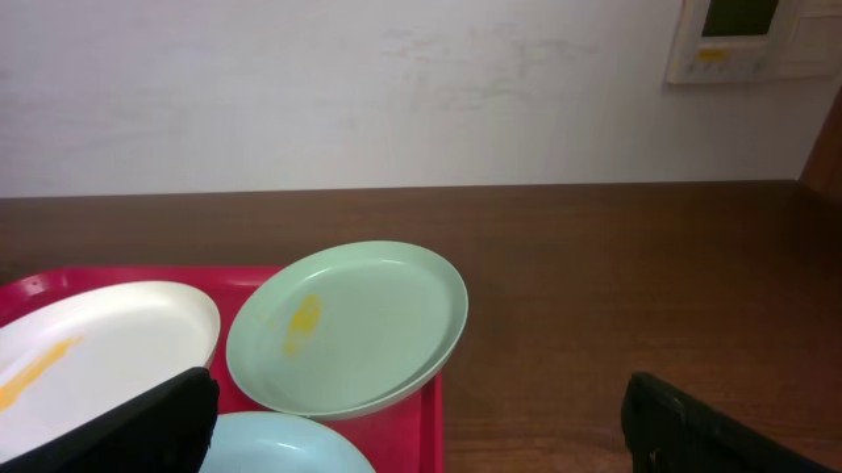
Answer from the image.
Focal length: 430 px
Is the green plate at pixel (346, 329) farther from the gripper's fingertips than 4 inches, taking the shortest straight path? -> Yes.
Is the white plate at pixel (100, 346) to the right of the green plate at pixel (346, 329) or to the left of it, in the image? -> Left.
